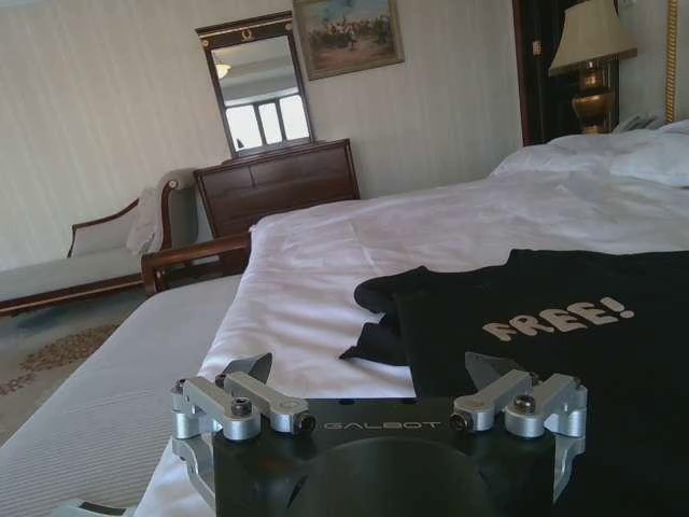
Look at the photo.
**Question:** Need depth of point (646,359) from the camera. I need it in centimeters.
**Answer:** About 38.9 centimeters

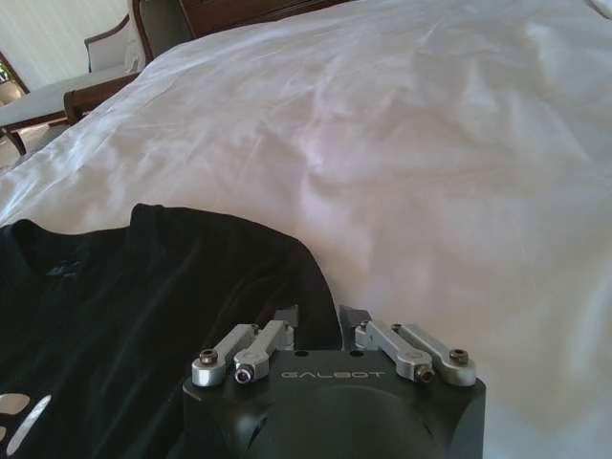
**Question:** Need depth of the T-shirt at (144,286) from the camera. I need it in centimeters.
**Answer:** About 31.7 centimeters

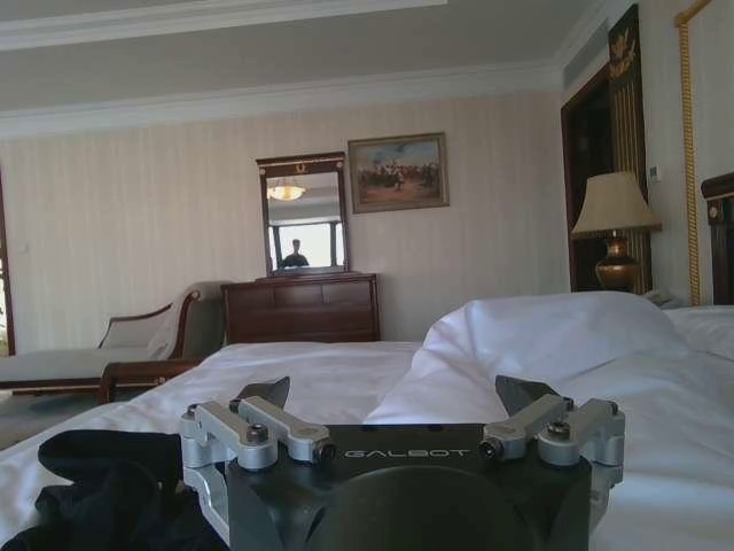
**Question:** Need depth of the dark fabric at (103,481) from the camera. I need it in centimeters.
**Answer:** About 50.1 centimeters

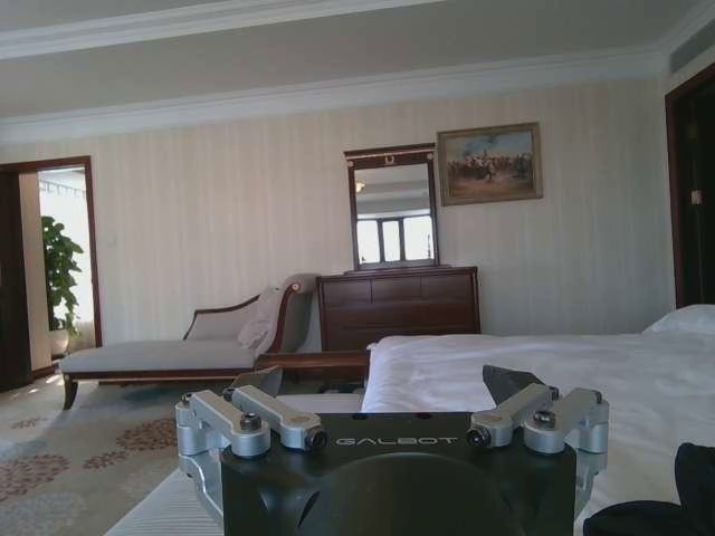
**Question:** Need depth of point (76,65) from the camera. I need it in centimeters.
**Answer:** About 310.3 centimeters

